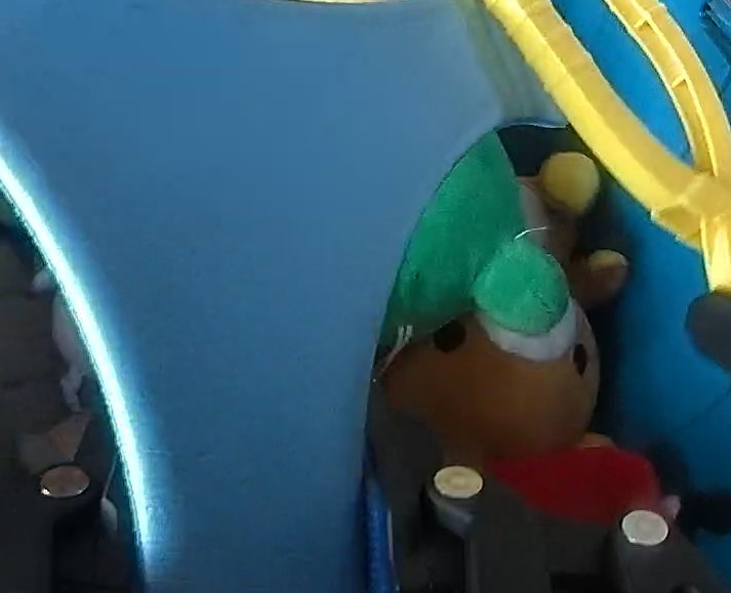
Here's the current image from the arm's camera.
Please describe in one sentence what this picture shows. A brown plush toy with green and red parts is partly hidden behind a large smooth blue surface, with a yellow plastic piece above it and dark gripper parts along the bottom edge.
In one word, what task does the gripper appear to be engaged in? Grasping
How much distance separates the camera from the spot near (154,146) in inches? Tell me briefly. Somewhere near 3 inches.
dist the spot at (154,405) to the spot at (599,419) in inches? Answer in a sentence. That's roughly 12 inches.
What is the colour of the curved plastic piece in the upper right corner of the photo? Yellow
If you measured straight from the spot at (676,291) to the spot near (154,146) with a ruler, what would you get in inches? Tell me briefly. ~11 inches
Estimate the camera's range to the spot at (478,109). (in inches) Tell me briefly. Roughly 5 inches from the viewpoint.
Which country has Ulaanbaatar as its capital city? Mongolia
